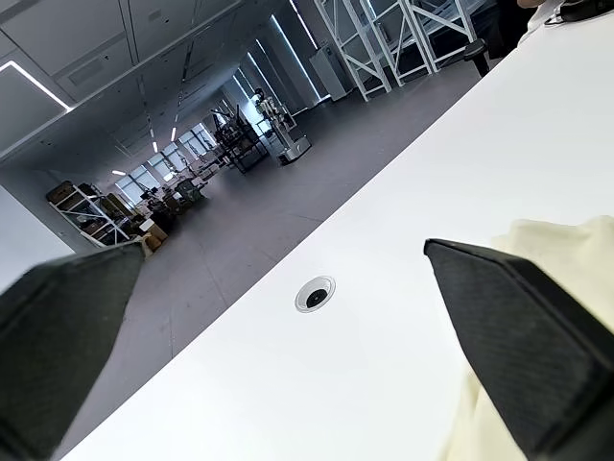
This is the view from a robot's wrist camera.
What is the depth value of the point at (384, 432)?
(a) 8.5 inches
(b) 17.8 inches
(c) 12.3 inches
(a)
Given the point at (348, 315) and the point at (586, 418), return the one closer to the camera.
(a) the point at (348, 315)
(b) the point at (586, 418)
(b)
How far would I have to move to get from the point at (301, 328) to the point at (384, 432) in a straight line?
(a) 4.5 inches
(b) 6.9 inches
(b)
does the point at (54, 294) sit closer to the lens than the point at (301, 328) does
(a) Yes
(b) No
(a)
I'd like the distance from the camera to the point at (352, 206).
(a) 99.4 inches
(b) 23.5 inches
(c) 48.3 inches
(b)
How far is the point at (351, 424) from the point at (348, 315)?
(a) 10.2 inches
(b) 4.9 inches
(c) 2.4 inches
(b)
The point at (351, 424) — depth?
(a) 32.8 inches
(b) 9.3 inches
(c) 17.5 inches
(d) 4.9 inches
(b)
